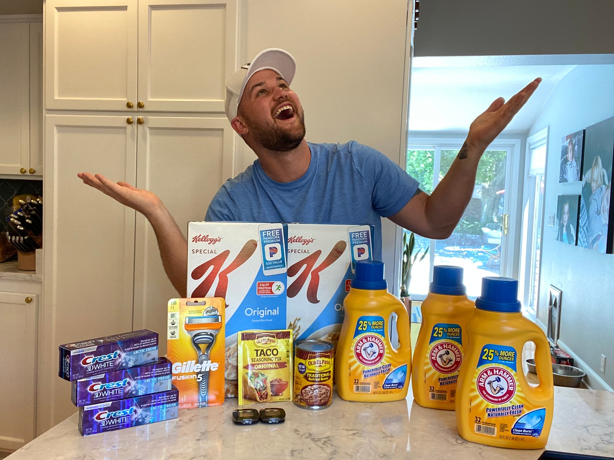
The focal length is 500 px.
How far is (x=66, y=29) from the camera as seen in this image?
6.81 ft

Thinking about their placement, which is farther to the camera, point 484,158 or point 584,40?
point 484,158

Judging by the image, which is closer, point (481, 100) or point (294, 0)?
point (294, 0)

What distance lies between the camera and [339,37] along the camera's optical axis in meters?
1.91

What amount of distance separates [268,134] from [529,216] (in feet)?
19.2

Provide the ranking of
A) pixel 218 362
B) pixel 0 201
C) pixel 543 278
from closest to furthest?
1. pixel 218 362
2. pixel 0 201
3. pixel 543 278

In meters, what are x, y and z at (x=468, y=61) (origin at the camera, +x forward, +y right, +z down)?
(3.35, 1.09, -1.14)

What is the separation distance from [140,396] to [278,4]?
1.62 meters

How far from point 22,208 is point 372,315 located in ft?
7.46

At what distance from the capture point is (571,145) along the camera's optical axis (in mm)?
4461

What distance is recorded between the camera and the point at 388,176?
1.46 m

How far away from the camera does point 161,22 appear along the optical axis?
6.55 ft

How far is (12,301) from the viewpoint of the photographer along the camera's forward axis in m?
2.39

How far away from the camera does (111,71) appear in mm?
2062

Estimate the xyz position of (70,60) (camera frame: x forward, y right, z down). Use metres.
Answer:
(2.08, -0.99, -0.71)

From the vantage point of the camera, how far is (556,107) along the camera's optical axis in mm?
5230

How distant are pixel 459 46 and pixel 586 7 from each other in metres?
0.78

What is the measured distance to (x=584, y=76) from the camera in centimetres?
435

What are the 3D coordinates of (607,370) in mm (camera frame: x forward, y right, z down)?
(3533, 2145, 1001)

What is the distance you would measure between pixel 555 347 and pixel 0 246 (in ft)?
14.5

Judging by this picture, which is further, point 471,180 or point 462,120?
point 462,120

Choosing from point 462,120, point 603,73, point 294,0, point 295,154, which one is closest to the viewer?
point 295,154

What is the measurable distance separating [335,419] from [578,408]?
47 cm
